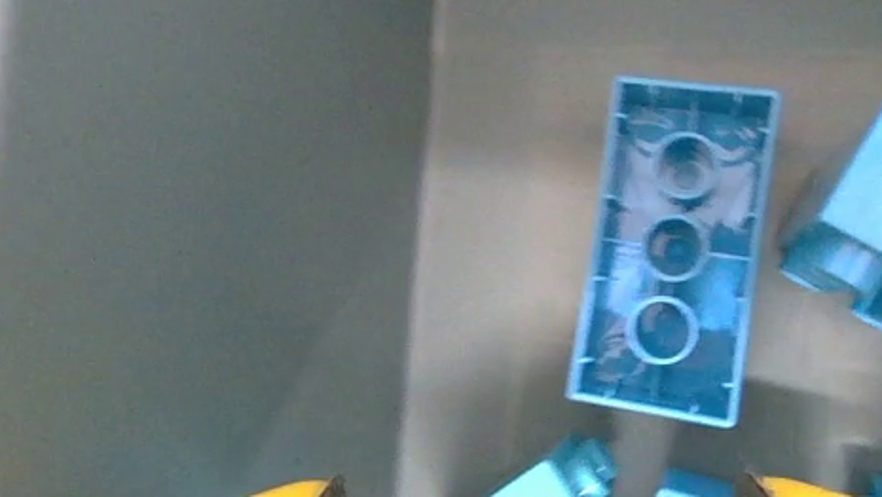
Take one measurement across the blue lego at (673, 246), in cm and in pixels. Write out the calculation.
Real span ≈ 6.4 cm
Edges: (651, 411), (695, 84)
Span in the image = √((695 - 651)² + (411 - 84)²) = 330 px
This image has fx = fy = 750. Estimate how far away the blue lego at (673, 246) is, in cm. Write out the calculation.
Distance = focal length · real span / span in the image = 750 · 6.4 / 330 = 14.5 cm
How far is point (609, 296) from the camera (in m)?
0.157
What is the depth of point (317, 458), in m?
0.135
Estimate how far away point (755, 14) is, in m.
0.165
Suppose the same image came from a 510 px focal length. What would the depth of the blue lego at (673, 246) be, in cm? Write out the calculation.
Distance = focal length · real span / span in the image = 510 · 6.4 / 330 = 9.9 cm
